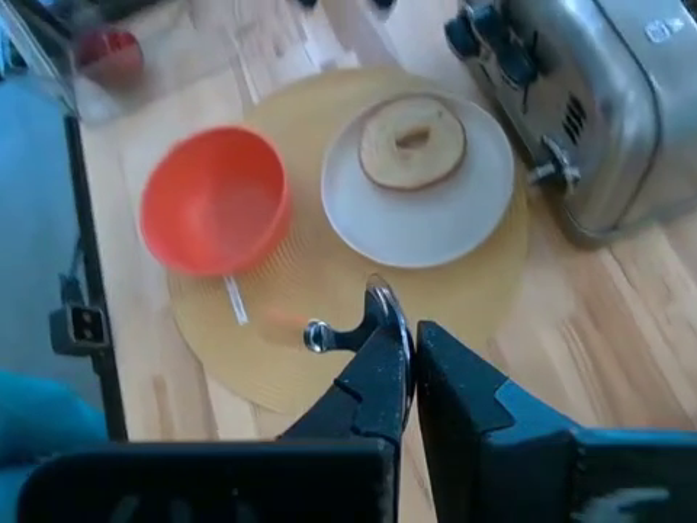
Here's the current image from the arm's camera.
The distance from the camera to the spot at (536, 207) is 44 cm.
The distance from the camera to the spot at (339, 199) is 48 cm.
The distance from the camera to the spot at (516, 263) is 43 cm.
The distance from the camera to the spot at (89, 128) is 62 cm.
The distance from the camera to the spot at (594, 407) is 38 cm.
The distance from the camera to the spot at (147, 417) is 47 cm.
